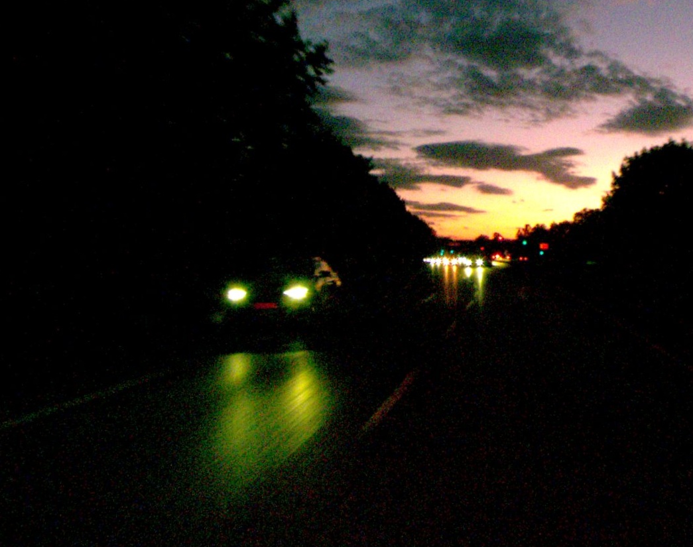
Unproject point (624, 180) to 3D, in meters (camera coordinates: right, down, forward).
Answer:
(28.99, -9.92, 59.06)

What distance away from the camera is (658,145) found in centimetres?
5623

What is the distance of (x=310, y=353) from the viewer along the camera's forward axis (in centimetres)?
1109

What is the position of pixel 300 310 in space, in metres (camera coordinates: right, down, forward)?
(-0.92, 0.81, 13.82)

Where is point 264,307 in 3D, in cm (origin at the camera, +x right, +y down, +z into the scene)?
(-164, 73, 1368)

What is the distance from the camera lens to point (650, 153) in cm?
5628

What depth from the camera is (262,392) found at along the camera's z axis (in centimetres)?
814

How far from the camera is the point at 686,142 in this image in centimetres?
5330

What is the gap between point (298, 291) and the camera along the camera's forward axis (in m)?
14.0

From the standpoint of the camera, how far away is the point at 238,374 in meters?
9.60

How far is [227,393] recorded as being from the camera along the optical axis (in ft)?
27.3

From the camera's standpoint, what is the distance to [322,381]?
864 centimetres
